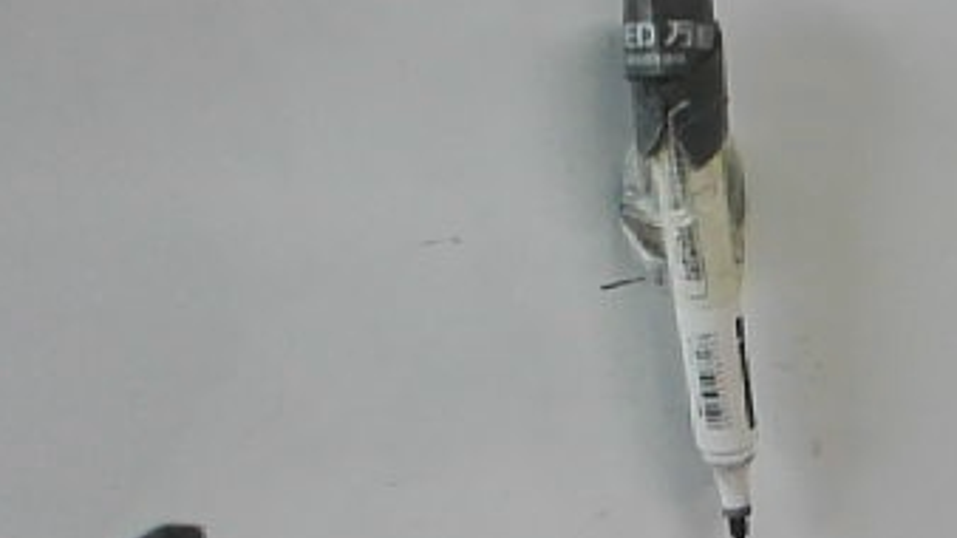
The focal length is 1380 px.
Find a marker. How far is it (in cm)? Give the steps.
Pixel: (680, 179)
Opposite edges: (643, 254), (742, 249)
Apparent size = sqrt((742 - 643)^2 + (254 - 249)^2) = 99 px
True size ≈ 2.3 cm
Distance from the camera = focal length * true size / apparent size = 1380 * 2.3 / 99 = 32.1 cm
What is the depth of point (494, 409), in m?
0.34
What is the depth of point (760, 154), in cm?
33.4
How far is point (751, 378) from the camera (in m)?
0.35
